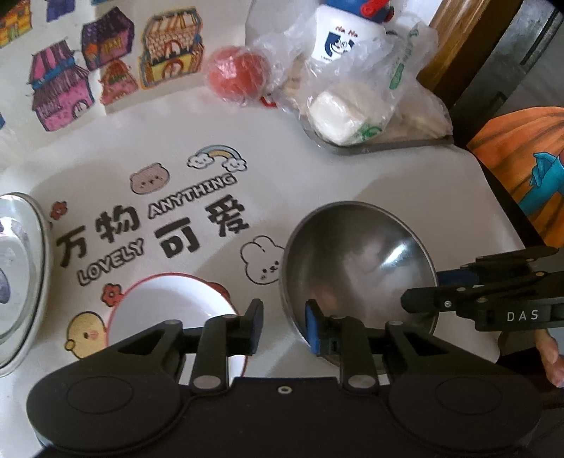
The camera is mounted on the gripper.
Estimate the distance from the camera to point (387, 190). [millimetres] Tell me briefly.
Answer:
Around 282mm.
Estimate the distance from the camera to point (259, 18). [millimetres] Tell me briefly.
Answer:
Around 251mm.
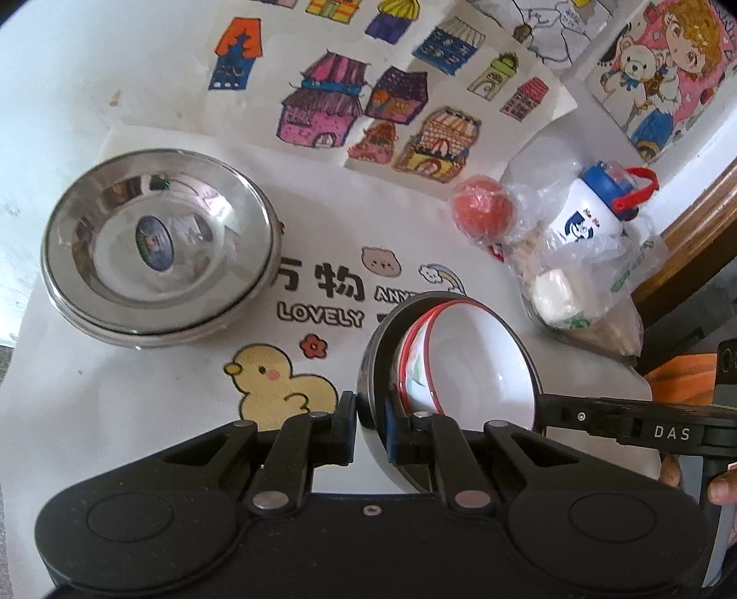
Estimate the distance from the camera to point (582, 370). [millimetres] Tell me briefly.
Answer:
Around 372mm.
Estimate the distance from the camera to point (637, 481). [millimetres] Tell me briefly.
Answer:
Around 51mm.
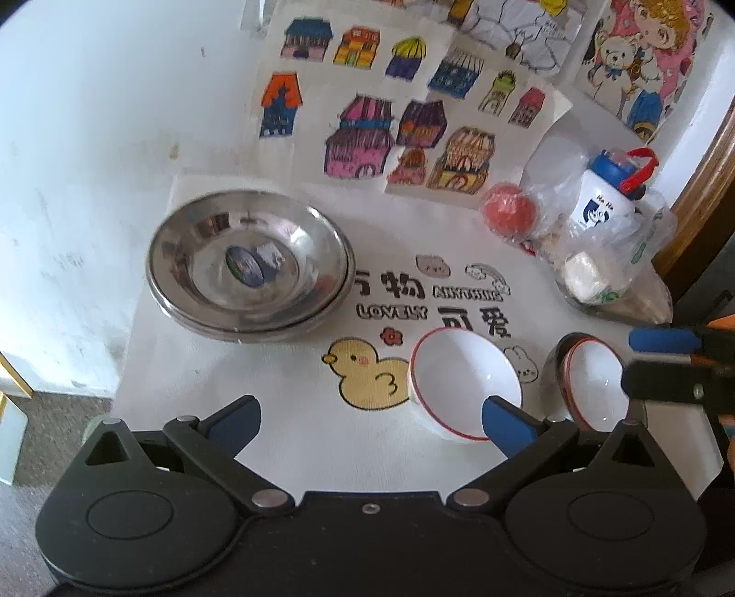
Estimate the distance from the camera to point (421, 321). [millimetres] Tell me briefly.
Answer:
Around 298mm.
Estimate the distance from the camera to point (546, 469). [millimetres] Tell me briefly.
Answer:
Around 70mm.
